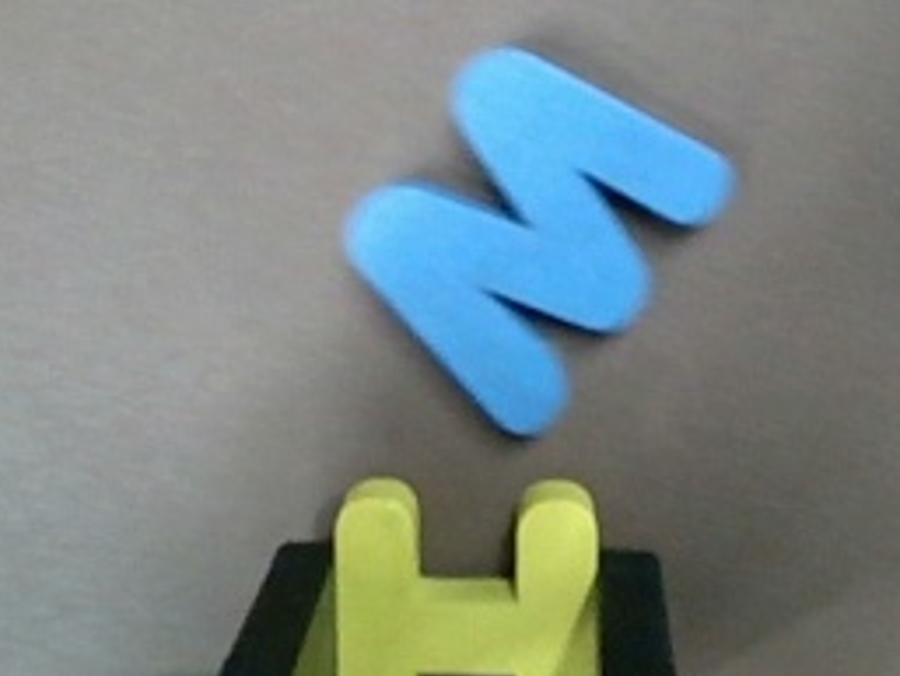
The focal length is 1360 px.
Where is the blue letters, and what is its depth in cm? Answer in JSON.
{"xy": [534, 229], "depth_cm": 15.0}
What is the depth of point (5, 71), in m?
0.158
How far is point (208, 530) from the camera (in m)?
0.160
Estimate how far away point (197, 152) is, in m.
0.158
